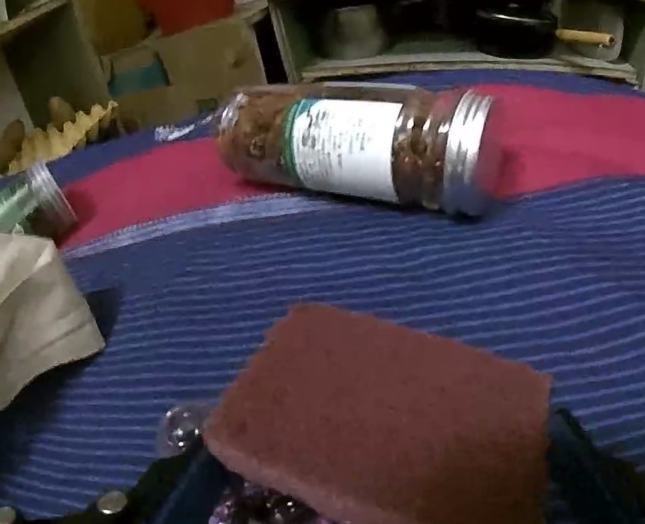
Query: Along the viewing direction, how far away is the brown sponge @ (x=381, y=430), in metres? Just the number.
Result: 0.100
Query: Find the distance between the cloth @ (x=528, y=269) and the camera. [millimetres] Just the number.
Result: 165
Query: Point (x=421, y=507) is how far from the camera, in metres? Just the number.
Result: 0.083
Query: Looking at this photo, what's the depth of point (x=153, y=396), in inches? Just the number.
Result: 6.6
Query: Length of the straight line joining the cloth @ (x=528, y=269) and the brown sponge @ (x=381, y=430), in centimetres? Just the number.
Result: 10.3
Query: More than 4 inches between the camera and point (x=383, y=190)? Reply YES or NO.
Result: YES.
